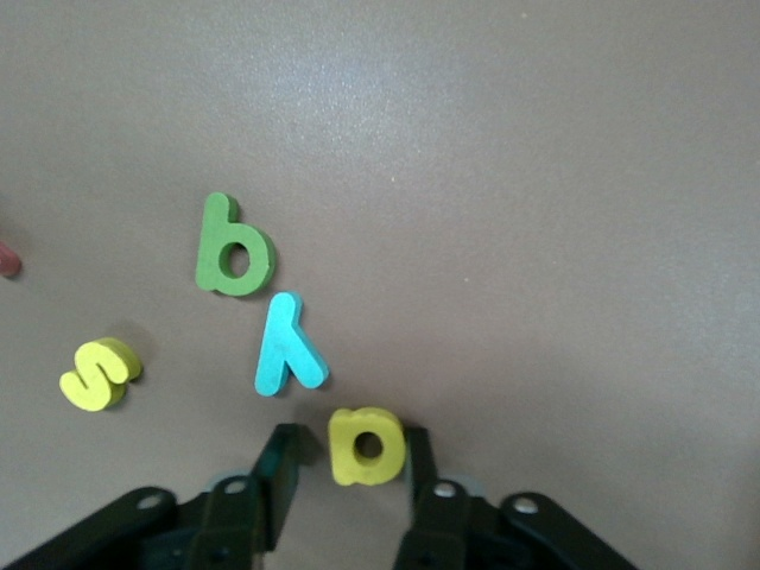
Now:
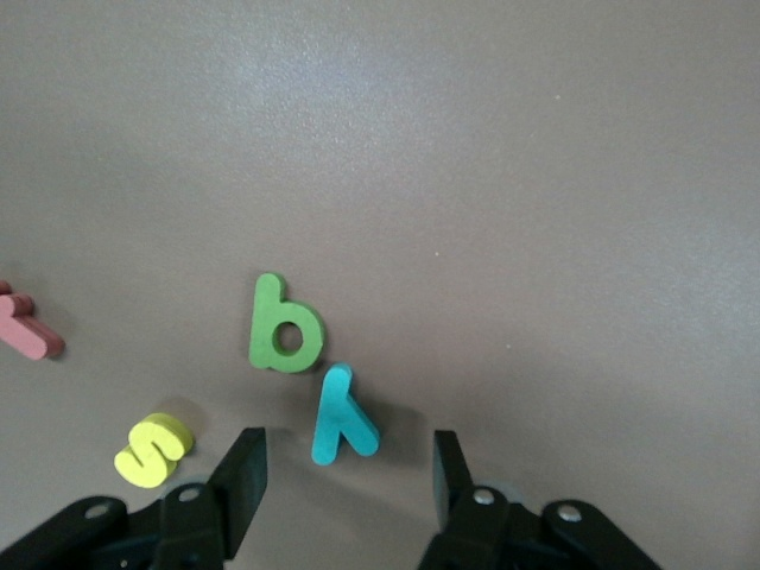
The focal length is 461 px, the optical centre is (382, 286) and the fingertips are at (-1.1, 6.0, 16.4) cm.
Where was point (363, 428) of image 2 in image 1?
[309, 359]
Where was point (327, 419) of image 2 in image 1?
[271, 347]
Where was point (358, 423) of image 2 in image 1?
[303, 353]
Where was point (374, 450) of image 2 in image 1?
[319, 383]
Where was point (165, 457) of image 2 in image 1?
[109, 380]
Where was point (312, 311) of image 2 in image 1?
[262, 234]
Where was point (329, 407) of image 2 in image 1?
[274, 335]
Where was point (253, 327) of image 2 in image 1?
[200, 247]
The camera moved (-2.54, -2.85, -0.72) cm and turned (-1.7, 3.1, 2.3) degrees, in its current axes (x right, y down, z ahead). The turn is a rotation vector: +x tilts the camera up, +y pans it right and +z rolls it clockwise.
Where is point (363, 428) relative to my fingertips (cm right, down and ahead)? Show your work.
In image 1: (309, 359)
Lens distortion: small
Corrected for the turn = (309, 359) rotated by (1.7, -3.1, -2.3) degrees = (286, 349)
Parallax in y = 349 - 428 = -79 px
Pixels from centre = 349 - 286 = 63 px
Depth = (focal length * move down - pixels from centre * move ahead) / parallax = (461 * (-2.85) - 63 * (-0.72)) / (-79) = (-1313.85 - (-45.36)) / (-79) = -1268.49 / (-79) = 16.1 cm
Right of the camera = (x - centre x) * depth / focal length = (363 - 382) * 16.1 / 461 = -0.7 cm
Down from the camera = (y - centre y) * depth / focal length = (428 - 286) * 16.1 / 461 = 5.0 cm
Offset = (right, down, depth) - fingertips = (-0.7, 5.0, 16.1) - (-1.1, 6.0, 16.4) = (0.4, -1.0, -0.3) cm
Is that point where the fingertips would close? maybe
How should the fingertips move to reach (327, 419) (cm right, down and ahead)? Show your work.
In image 1: (271, 347)
Lens distortion: small
Corrected for the turn = (271, 347) rotated by (1.7, -3.1, -2.3) degrees = (247, 339)
Parallax in x = 247 - 327 = -80 px
Pixels from centre = 247 - 382 = -135 px
Depth = (focal length * move right - pixels from centre * move ahead) / parallax = (461 * (-2.54) - (-135) * (-0.72)) / (-80) = (-1170.94 - 97.2) / (-80) = -1268.14 / (-80) = 15.9 cm
Right of the camera = (x - centre x) * depth / focal length = (327 - 382) * 15.9 / 461 = -1.9 cm
Down from the camera = (y - centre y) * depth / focal length = (419 - 286) * 15.9 / 461 = 4.6 cm
Offset = (right, down, depth) - fingertips = (-1.9, 4.6, 15.9) - (-1.1, 6.0, 16.4) = (-0.8, -1.4, -0.5) cm
Is that point where the fingertips would close? maybe
